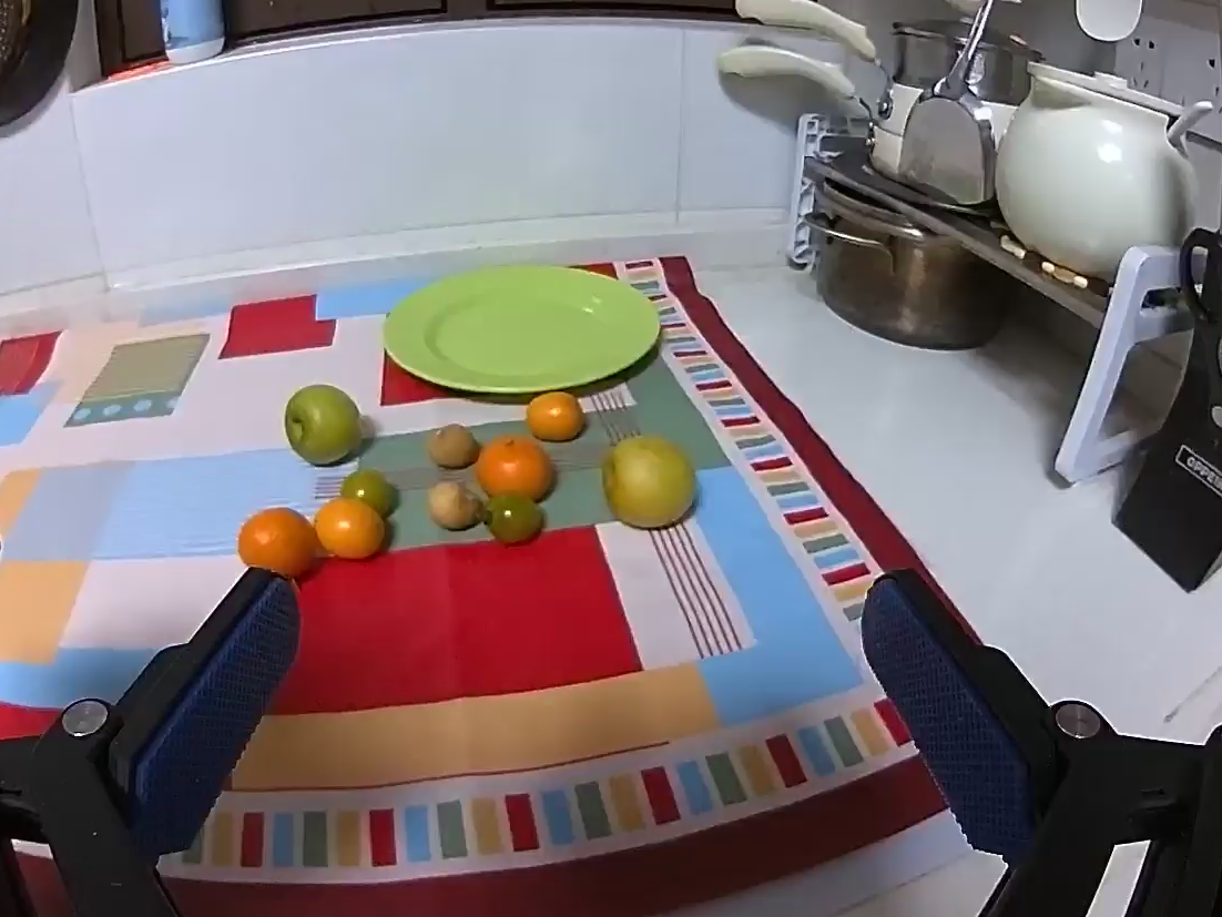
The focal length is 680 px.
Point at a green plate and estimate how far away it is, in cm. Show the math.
Location: (501, 328)
Edges: (385, 329), (658, 329)
Apparent size = 658 - 385 = 273 px
Actual size ≈ 21.8 cm
Depth = focal length * actual size / apparent size = 680 * 21.8 / 273 = 54.3 cm
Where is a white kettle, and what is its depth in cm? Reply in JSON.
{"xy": [1092, 158], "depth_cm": 32.0}
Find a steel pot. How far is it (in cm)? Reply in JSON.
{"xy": [895, 278], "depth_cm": 53.4}
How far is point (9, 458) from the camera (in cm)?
39.1
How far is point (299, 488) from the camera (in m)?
0.389
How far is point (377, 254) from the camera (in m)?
0.617
